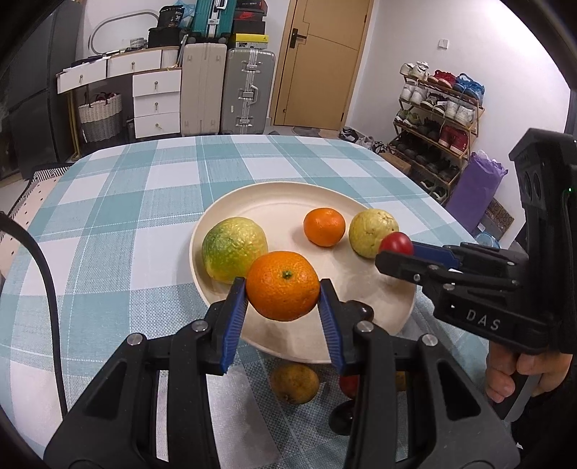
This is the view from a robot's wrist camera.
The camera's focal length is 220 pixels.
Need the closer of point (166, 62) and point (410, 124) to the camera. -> The nearer one is point (166, 62).
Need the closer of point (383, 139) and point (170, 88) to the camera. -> The nearer one is point (170, 88).
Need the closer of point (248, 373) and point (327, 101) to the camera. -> The nearer one is point (248, 373).
